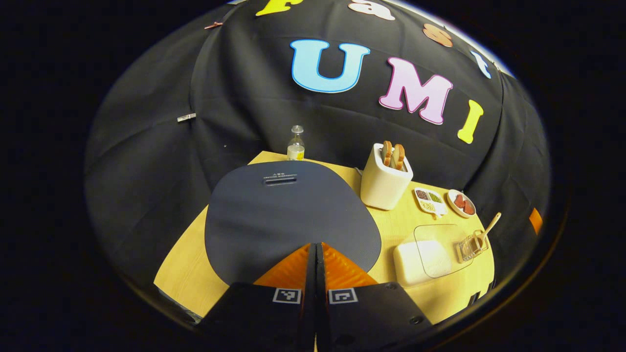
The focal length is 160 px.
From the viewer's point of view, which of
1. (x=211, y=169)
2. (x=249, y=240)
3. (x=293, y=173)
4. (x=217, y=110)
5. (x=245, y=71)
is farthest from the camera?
(x=211, y=169)

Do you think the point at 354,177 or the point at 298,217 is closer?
the point at 298,217

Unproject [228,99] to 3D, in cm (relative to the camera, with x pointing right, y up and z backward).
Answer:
(-39.0, 41.6, -54.1)

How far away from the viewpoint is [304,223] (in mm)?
173

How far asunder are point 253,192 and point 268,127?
52.1cm

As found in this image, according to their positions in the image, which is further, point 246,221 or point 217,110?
point 217,110

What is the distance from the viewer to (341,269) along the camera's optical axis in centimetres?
9.9

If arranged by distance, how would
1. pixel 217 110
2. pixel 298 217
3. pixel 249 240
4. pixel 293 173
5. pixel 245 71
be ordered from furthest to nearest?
pixel 217 110 → pixel 245 71 → pixel 293 173 → pixel 298 217 → pixel 249 240

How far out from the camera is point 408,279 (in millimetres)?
236

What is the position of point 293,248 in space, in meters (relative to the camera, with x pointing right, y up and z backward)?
(-0.022, -0.081, -0.149)

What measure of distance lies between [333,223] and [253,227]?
0.306ft

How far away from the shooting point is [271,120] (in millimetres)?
604

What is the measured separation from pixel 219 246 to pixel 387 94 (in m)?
0.715

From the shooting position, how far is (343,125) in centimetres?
60.4

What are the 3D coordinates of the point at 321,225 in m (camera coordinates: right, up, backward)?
(0.008, -0.060, -0.174)

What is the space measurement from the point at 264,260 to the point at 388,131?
26.42 inches

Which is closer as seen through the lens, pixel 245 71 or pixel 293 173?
pixel 293 173

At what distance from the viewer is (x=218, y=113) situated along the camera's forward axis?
57.6 centimetres

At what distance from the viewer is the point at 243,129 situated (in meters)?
0.638

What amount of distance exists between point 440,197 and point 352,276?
2.424 ft

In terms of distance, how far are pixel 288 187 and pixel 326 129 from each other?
0.488 m

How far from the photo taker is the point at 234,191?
19.3 centimetres

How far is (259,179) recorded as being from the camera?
0.711 feet
